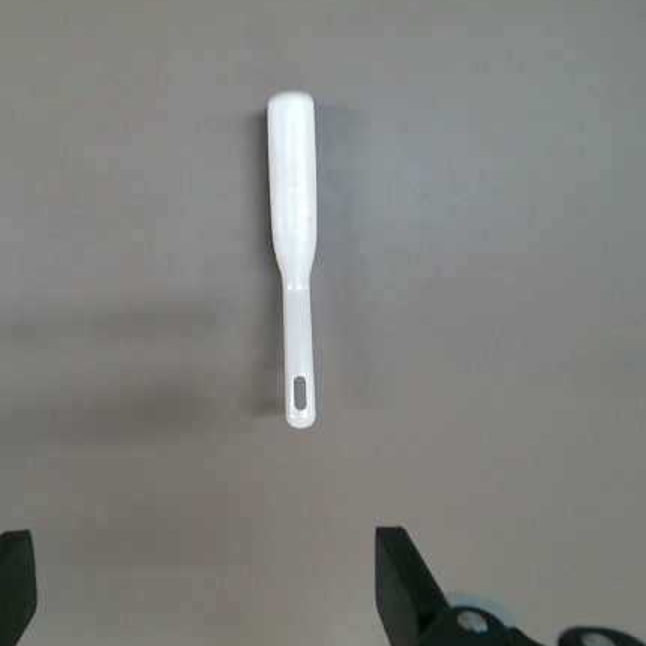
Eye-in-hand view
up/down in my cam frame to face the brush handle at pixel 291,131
Up
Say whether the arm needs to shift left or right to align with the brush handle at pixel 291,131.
Right
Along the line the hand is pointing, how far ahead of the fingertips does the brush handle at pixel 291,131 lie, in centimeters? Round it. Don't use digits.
Thirty-four centimetres
